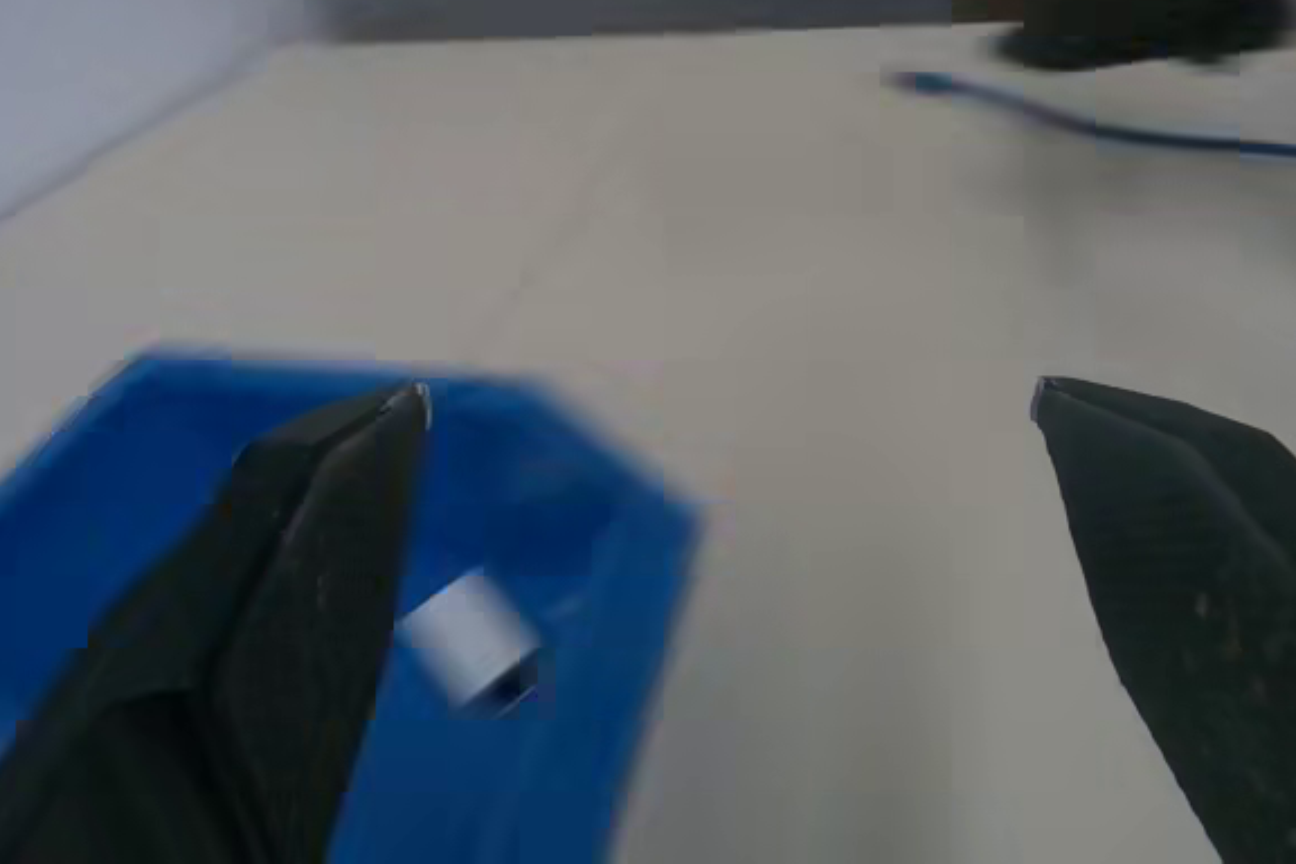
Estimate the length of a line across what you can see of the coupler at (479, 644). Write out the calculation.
Actual size ~ 2.9 cm
Edge pixels: (434, 681), (519, 613)
Apparent size = sqrt((519 - 434)**2 + (681 - 613)**2) = 109 px
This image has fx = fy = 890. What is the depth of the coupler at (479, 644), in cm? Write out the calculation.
Distance = focal length * actual size / apparent size = 890 * 2.9 / 109 = 23.7 cm
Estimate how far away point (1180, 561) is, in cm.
7.4
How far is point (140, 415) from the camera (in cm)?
27.4
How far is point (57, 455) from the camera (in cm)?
25.3
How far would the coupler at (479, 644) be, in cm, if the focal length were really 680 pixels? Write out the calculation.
Distance = focal length * actual size / apparent size = 680 * 2.9 / 109 = 18.1 cm
